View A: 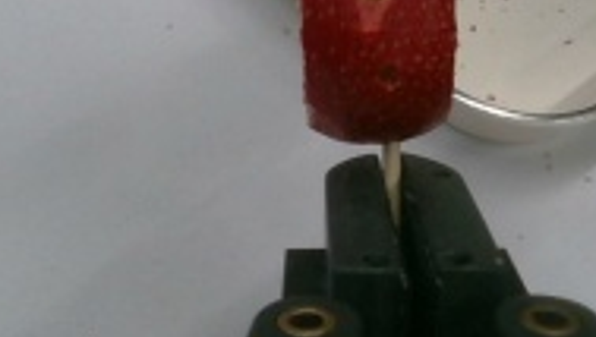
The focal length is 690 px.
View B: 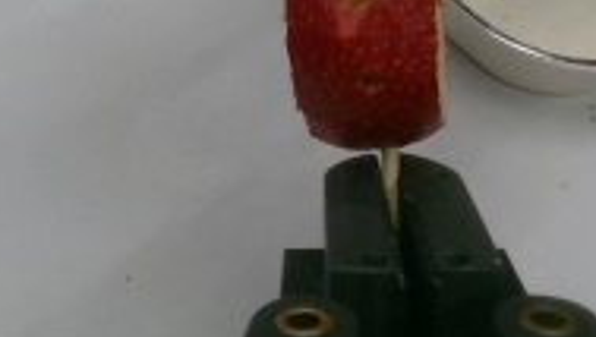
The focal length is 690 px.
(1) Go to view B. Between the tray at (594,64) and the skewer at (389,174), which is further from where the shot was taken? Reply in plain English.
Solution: The tray is the farther one.
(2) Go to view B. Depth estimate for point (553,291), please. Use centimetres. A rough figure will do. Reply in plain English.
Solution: Around 13 centimeters.
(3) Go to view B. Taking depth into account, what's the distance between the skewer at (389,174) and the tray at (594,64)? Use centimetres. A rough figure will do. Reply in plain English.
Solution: Close to 7 centimeters.
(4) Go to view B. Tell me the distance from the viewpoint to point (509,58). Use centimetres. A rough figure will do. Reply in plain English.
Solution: About 15 centimeters from the camera.
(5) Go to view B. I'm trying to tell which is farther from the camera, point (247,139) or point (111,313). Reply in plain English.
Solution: The farther one is point (247,139).
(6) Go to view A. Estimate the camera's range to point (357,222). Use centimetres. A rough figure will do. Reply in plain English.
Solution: 8 centimeters from the camera.
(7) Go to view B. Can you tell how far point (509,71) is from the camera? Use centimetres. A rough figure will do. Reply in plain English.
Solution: Point (509,71) sits about 15 centimeters away.
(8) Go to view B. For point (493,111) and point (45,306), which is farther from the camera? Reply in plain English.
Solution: Looks like point (493,111).
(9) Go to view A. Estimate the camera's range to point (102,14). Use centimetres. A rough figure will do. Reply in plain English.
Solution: Somewhere near 18 centimeters.
